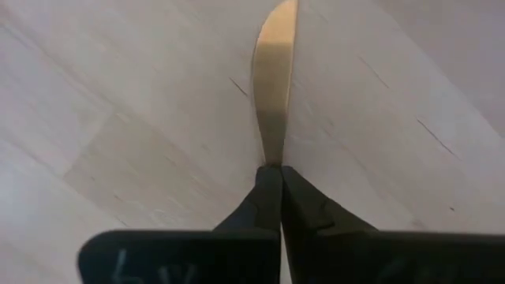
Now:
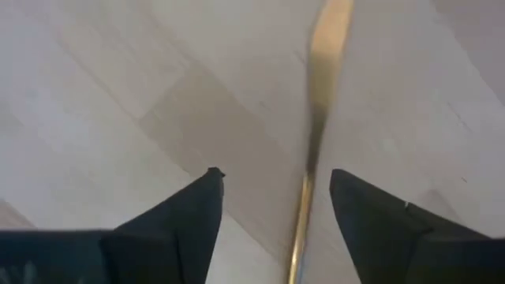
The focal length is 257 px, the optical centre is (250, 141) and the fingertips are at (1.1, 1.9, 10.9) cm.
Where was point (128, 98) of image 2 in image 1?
[46, 151]
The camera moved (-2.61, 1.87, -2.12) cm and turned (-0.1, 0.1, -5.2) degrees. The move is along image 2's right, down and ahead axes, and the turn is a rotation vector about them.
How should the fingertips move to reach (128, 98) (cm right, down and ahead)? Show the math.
In image 1: (46, 151)
Lens distortion: small
Without the rotation = (46, 151) rotated by (0.1, -0.1, 5.2) degrees = (45, 132)
Parallax in x = 45 - 128 = -83 px
Pixels from centre = 45 - 250 = -205 px
Depth = (focal length * move right - pixels from centre * move ahead) / parallax = (257 * (-2.61) - (-205) * (-2.12)) / (-83) = (-670.77 - 434.6) / (-83) = -1105.37 / (-83) = 13.3 cm
Right of the camera = (x - centre x) * depth / focal length = (128 - 250) * 13.3 / 257 = -6.3 cm
Down from the camera = (y - centre y) * depth / focal length = (98 - 141) * 13.3 / 257 = -2.2 cm
Offset = (right, down, depth) - fingertips = (-6.3, -2.2, 13.3) - (1.1, 1.9, 10.9) = (-7.4, -4.1, 2.4) cm
Between the fingers? no
